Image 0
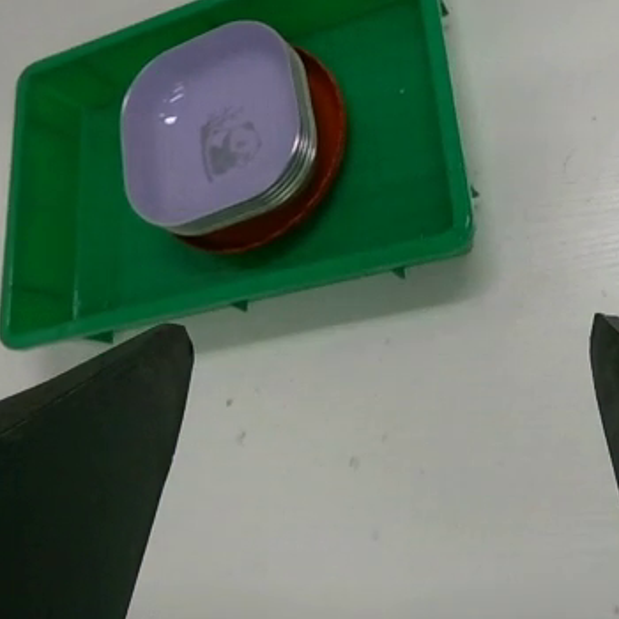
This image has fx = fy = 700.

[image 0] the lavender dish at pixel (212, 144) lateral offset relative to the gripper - left 5.7 inches
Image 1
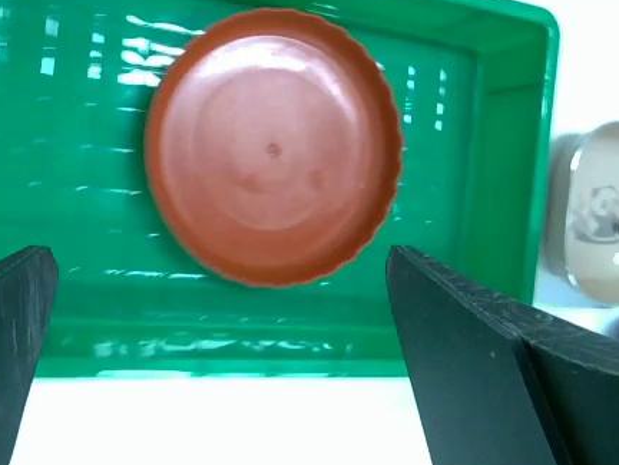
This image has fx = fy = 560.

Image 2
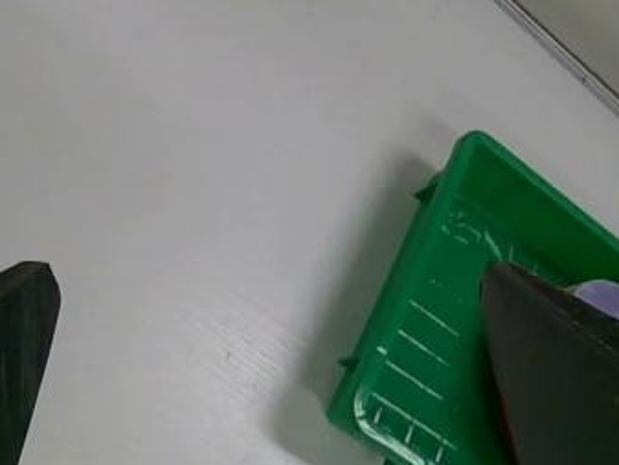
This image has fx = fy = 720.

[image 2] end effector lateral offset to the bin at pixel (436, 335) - right 4.4 inches
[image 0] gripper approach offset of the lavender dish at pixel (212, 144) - 12.5 inches
